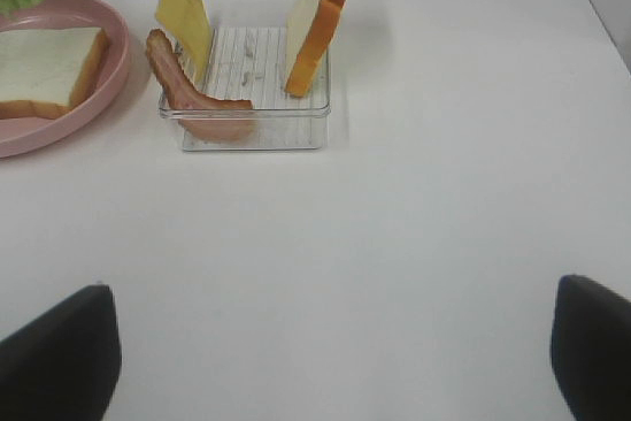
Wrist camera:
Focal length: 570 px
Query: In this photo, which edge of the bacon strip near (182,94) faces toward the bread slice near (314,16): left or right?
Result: right
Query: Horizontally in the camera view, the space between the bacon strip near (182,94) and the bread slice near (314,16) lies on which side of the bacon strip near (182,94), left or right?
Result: right
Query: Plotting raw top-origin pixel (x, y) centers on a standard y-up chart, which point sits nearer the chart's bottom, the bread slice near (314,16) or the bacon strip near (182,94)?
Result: the bread slice
